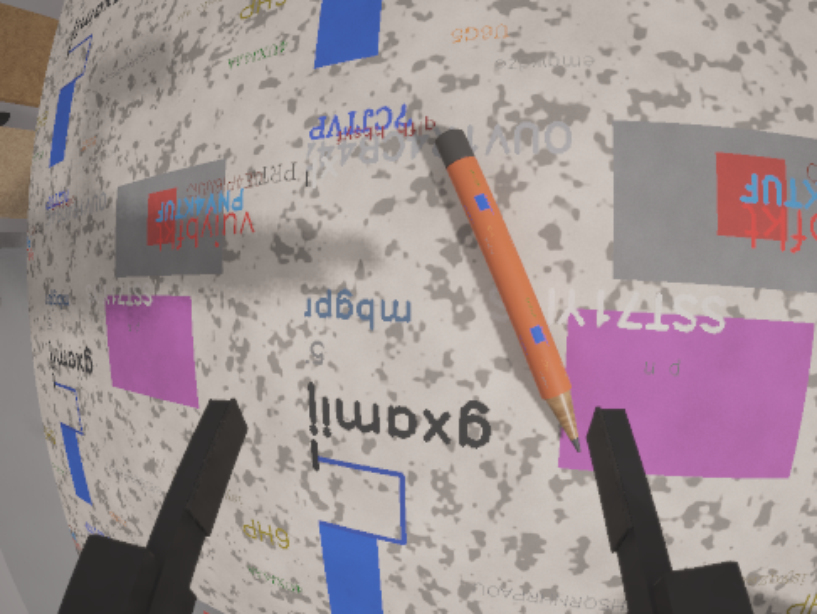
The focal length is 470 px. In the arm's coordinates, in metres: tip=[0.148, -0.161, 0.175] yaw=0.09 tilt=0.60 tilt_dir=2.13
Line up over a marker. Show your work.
Marker: pixel (510, 278)
Spot straight below the gripper: (491, 357)
Error right in the picture ≈ 0.009 m
Error up in the picture ≈ 0.034 m
Picture right, in the arm's axes = (cos(yaw), sin(yaw)) = (cos(0.09), sin(0.09)) = (0.996, 0.090)
Picture up, in the arm's axes = (-sin(yaw), cos(yaw)) = (-0.090, 0.996)
Move = error right × picture right + error up × picture up = 0.009 × (0.996, 0.090) + 0.034 × (-0.090, 0.996) = (0.006, 0.035) m
Target = tip + move = (0.148, -0.161) + (0.006, 0.035) = (0.154, -0.126) m
Distance to move = √(0.006² + 0.035²) = 0.036 m
Lined up to begin with (within 0.02 m)? 0.036 ≥ 0.02, so no
